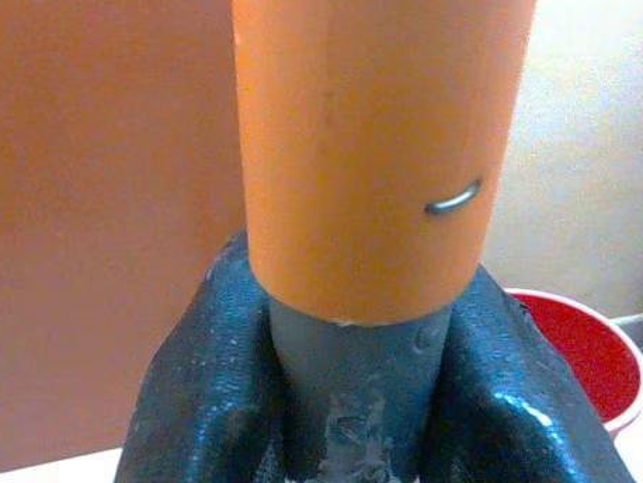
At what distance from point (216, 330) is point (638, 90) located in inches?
35.86

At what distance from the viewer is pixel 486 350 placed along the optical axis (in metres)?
0.06

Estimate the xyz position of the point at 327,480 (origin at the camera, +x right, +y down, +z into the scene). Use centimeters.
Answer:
(0.1, 3.1, 7.4)

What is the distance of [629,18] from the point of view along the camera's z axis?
754 mm

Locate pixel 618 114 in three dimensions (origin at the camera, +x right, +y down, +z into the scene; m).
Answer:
(0.427, -0.184, 0.832)

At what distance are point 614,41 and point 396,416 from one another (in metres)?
0.85

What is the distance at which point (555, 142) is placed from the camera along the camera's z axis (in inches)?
32.73

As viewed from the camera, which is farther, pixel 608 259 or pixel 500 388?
pixel 608 259

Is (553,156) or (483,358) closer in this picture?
(483,358)

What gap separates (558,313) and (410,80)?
0.86m

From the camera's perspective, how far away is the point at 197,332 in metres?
0.07

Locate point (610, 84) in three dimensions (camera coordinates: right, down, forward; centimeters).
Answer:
(40.2, -21.9, 80.2)

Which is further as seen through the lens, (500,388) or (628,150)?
(628,150)

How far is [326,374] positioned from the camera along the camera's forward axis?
63 mm

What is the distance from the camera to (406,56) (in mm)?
52

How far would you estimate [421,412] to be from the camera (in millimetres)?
69

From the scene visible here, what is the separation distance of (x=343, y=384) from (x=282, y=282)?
0.01m

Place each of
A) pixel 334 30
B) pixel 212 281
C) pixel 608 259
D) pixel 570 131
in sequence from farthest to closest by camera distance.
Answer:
pixel 608 259
pixel 570 131
pixel 212 281
pixel 334 30

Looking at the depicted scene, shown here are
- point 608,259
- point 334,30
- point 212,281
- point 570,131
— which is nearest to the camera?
point 334,30

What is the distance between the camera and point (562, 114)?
80.8 centimetres

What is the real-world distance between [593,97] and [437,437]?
0.85 meters

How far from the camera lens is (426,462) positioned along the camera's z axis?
74 mm
